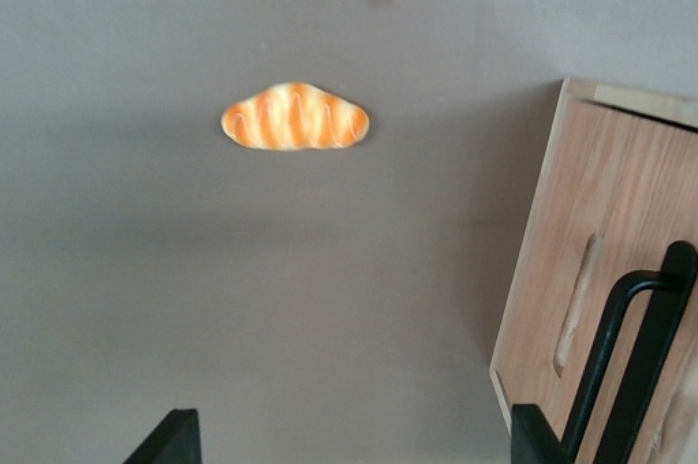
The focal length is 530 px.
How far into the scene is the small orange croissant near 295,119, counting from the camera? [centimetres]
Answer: It's about 48.4 centimetres away.
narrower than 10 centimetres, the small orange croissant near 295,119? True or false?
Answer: true
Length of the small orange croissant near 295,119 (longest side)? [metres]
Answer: close to 0.136 metres
